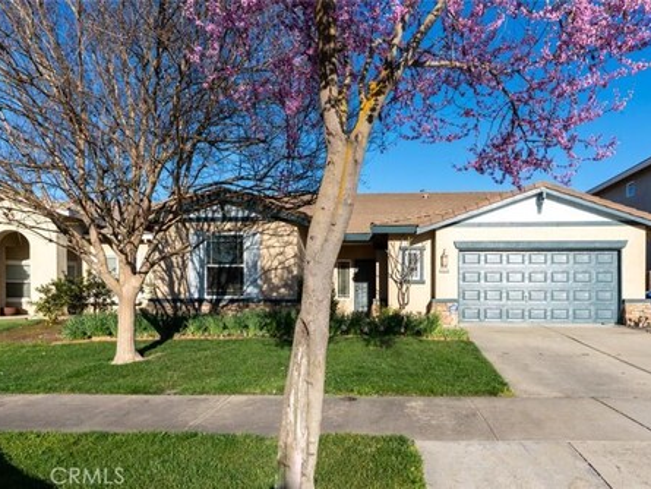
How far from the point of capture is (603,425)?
5283 mm

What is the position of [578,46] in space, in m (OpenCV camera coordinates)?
(2.01, -1.57, 3.79)

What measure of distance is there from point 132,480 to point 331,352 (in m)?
5.89

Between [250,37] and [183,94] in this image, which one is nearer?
[250,37]

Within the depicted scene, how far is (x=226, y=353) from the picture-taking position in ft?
32.7

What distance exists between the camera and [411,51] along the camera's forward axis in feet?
11.8

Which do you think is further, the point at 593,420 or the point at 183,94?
the point at 183,94

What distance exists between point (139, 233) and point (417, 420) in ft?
19.2

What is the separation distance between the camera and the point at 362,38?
13.3 feet

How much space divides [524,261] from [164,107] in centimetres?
1065

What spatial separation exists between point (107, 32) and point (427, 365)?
726 centimetres

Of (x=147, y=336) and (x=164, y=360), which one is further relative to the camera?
(x=147, y=336)

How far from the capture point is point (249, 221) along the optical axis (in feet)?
44.1

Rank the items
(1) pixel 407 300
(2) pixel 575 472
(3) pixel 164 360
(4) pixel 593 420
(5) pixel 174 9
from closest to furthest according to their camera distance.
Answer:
(2) pixel 575 472
(4) pixel 593 420
(5) pixel 174 9
(3) pixel 164 360
(1) pixel 407 300

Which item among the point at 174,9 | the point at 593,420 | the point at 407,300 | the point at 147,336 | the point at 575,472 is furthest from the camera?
the point at 407,300

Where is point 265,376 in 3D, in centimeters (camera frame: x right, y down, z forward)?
(-92, 206, 776)

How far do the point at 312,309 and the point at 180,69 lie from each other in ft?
19.6

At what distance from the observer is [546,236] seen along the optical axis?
45.9ft

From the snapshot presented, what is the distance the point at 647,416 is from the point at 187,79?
784 centimetres

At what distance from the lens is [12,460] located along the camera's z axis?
472 centimetres

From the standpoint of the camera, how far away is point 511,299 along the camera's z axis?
1419 cm

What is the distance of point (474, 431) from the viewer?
5.17m

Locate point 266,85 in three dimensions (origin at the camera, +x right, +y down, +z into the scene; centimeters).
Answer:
(-55, -150, 473)
